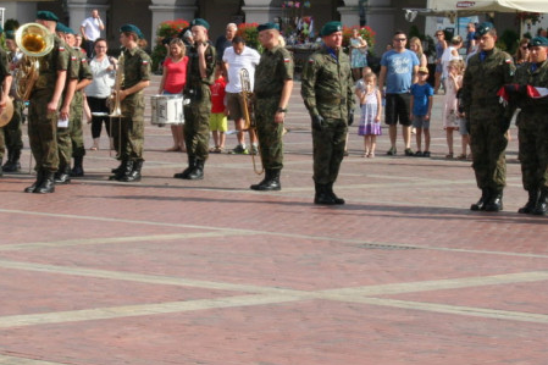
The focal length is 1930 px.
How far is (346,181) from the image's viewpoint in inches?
852

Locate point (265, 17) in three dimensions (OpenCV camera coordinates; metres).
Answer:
(-0.24, -4.68, 54.58)

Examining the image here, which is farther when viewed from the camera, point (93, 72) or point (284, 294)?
point (93, 72)

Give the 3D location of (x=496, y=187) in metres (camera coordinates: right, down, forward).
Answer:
(2.08, 0.04, 18.19)

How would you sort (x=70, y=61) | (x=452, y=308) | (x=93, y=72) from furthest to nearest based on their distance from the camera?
1. (x=93, y=72)
2. (x=70, y=61)
3. (x=452, y=308)

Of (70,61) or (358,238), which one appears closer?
(358,238)

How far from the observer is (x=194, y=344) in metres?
10.00

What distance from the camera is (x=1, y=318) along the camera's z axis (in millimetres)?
10676

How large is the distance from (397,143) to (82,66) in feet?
33.7

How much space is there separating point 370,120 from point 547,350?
15377 millimetres

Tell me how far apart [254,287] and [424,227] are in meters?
4.50

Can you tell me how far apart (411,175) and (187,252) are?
907 cm

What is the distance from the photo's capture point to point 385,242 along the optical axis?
1523 centimetres

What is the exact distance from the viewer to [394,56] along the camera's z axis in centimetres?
2605

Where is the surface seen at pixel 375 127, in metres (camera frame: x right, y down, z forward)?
(1.34, -0.73, 25.51)

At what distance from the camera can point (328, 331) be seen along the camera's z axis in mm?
10575

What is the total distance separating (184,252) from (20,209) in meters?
3.45

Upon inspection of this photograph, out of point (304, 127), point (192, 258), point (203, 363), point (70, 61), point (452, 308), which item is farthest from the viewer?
point (304, 127)

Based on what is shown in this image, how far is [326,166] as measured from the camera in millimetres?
18291

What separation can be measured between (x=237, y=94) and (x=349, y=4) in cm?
2819

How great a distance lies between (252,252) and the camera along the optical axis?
14.3 meters

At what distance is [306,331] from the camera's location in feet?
34.6

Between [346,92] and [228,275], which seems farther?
[346,92]
